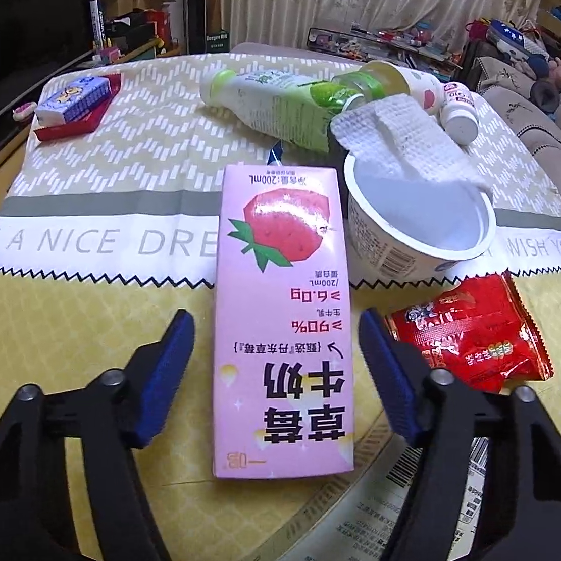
- If you swept your gaze across the photo from one side edge to the other, which edge, right or left, should you start from to reach the red snack wrapper as early as possible?
= right
- If the left and right halves of the photo were swapped, would the red snack wrapper end up in the left half?
= yes
